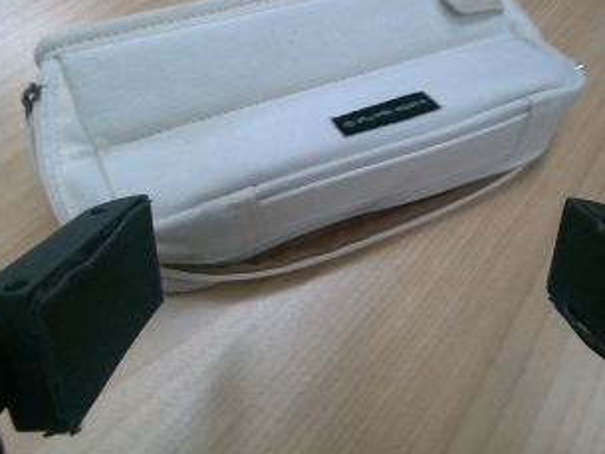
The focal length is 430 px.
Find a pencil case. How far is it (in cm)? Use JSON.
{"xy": [304, 131], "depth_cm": 14.9}
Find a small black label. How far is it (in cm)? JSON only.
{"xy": [385, 112], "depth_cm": 15.6}
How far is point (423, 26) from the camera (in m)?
0.18
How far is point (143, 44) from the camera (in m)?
0.15
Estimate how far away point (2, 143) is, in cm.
18.5
